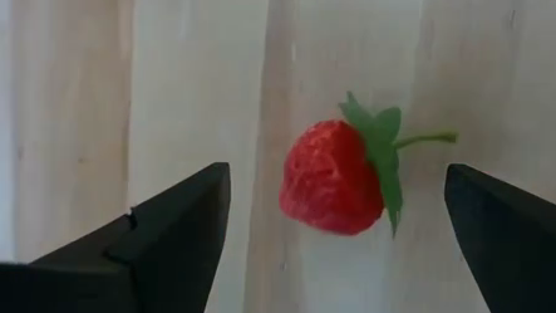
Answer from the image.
- Quick check: fingertips to the red strawberry at pixel (330, 197), along the approach axis, how far (millimeters)? Just the number.
= 9
